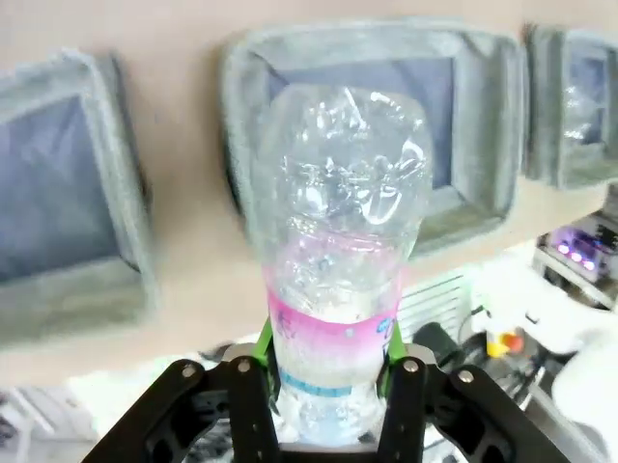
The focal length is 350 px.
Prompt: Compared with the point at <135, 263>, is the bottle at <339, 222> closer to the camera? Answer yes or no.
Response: yes

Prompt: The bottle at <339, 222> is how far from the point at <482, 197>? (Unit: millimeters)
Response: 358

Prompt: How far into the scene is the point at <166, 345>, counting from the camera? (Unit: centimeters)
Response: 38.0

